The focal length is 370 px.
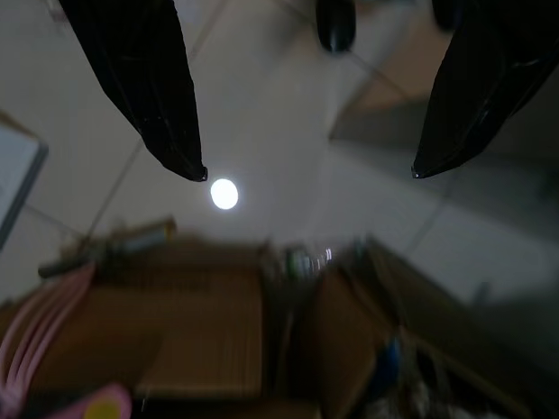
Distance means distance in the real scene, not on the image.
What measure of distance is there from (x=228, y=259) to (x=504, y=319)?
70.0cm

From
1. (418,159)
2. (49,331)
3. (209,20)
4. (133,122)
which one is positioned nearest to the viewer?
(133,122)

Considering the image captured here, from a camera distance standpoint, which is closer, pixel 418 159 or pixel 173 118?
pixel 173 118

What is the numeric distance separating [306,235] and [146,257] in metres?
0.355

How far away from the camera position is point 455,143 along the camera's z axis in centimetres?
9.0

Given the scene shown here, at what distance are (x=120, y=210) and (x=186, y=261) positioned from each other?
0.178 metres

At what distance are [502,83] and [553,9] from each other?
0.013 meters

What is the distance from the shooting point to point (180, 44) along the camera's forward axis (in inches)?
3.35

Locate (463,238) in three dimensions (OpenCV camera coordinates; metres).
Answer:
(0.436, 0.068, 0.862)

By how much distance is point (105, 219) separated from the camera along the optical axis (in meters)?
0.751

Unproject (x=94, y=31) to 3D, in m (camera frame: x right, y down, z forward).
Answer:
(-0.032, -0.031, 0.062)

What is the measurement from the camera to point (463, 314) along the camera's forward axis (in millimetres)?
905

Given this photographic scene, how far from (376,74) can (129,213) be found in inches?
22.79

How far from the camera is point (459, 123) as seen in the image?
87mm

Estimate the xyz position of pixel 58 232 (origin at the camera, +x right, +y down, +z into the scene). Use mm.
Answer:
(-444, 47, 731)

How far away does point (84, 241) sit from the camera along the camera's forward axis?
75.3 cm

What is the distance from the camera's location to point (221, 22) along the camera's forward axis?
0.674m

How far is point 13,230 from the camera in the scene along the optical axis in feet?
2.336

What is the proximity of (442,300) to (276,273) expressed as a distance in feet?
1.315

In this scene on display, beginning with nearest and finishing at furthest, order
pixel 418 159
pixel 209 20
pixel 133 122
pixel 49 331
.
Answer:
pixel 133 122 < pixel 418 159 < pixel 49 331 < pixel 209 20

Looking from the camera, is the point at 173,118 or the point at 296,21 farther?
the point at 296,21

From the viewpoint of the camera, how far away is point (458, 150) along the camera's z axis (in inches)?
3.55

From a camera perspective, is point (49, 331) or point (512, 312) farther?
point (512, 312)
